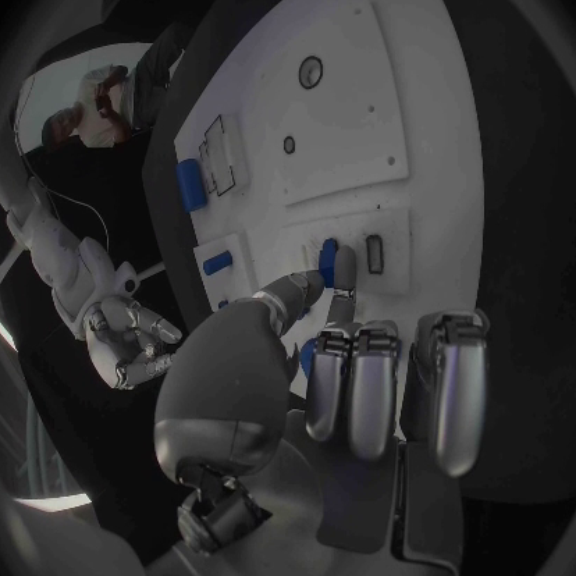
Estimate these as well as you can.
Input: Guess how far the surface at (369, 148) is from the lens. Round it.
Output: 0.11 m.
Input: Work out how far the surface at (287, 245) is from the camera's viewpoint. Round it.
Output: The depth is 0.18 m.
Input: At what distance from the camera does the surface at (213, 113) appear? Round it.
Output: 0.20 m, roughly.
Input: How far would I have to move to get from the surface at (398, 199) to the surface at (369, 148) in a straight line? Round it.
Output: Best guess: 0.03 m.
